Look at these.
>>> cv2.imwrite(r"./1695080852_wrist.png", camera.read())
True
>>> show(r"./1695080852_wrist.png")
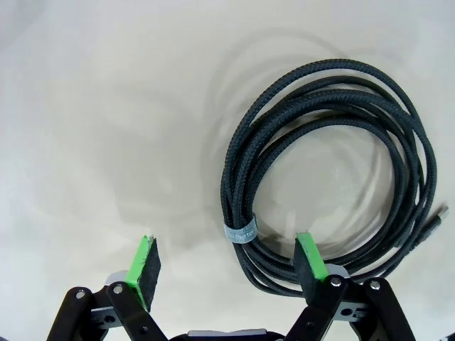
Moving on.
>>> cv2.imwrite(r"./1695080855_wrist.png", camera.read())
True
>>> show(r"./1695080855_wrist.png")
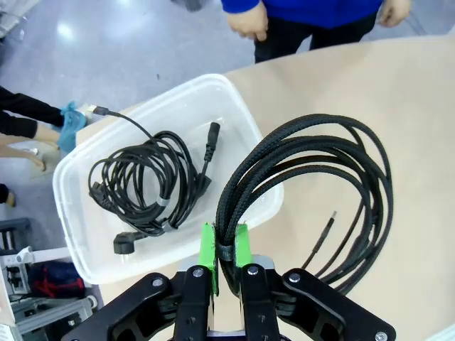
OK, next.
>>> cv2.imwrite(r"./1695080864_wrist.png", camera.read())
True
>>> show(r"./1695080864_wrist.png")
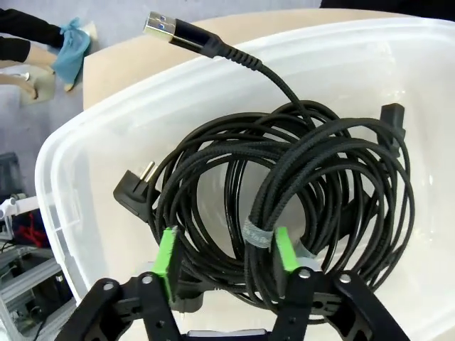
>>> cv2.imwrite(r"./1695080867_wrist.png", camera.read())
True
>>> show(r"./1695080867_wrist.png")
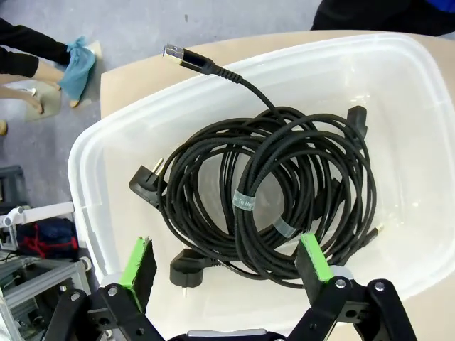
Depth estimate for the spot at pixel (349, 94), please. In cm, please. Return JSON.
{"estimate_cm": 24.7}
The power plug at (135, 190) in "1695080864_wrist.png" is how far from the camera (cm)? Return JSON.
{"estimate_cm": 20.9}
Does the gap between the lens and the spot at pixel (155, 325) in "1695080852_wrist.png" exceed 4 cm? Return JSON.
{"estimate": true}
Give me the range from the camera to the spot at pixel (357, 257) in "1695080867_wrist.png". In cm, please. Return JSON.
{"estimate_cm": 23.9}
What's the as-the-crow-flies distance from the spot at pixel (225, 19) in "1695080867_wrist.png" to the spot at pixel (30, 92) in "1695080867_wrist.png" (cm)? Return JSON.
{"estimate_cm": 134.3}
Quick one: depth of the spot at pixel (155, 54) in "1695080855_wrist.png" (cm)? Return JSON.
{"estimate_cm": 154.2}
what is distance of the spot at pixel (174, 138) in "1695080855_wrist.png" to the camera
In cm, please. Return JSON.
{"estimate_cm": 39.4}
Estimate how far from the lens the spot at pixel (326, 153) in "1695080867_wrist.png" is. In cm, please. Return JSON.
{"estimate_cm": 19.8}
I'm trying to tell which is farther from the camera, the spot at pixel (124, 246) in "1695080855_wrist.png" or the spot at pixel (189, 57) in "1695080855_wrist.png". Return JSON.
{"estimate": "spot at pixel (189, 57) in \"1695080855_wrist.png\""}
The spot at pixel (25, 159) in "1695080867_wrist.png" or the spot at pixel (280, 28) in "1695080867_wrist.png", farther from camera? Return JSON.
{"estimate": "spot at pixel (25, 159) in \"1695080867_wrist.png\""}
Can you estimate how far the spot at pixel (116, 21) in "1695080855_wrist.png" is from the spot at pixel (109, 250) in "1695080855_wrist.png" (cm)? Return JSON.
{"estimate_cm": 197.6}
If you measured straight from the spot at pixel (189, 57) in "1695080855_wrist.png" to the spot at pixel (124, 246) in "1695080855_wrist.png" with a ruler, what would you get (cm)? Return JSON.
{"estimate_cm": 138.1}
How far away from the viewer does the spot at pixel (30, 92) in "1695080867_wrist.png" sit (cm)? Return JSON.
{"estimate_cm": 130.2}
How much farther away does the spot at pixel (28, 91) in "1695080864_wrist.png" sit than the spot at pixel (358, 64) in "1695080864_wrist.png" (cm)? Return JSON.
{"estimate_cm": 110.1}
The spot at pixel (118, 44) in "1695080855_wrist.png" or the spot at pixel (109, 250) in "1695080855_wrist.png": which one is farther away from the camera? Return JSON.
{"estimate": "spot at pixel (118, 44) in \"1695080855_wrist.png\""}
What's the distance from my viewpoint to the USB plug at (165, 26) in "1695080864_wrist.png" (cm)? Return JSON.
{"estimate_cm": 8.7}
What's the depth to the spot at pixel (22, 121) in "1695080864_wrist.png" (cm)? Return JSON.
{"estimate_cm": 135.8}
